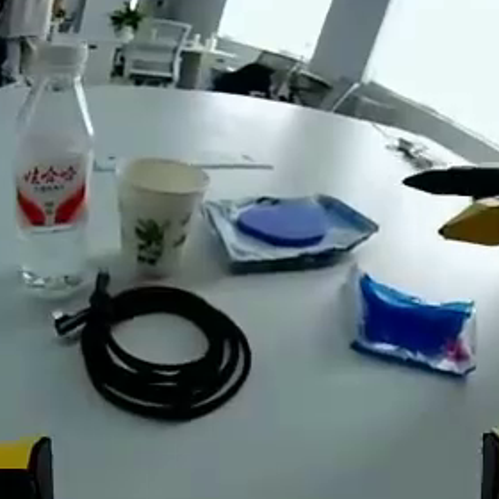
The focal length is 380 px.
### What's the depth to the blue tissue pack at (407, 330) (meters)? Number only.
0.32

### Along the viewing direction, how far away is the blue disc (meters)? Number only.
0.42

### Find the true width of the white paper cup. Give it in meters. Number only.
0.06

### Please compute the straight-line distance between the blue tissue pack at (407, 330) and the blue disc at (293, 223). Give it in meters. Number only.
0.17

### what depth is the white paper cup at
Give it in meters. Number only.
0.26

